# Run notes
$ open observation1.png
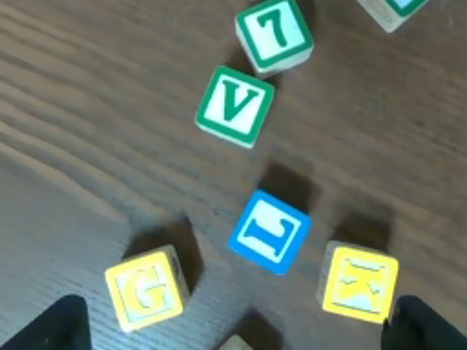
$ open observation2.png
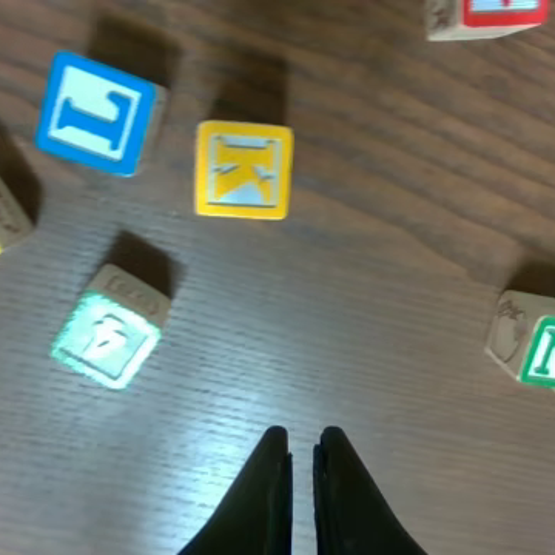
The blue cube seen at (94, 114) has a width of 3.2 cm.
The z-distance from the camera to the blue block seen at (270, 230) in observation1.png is 27.2 cm.
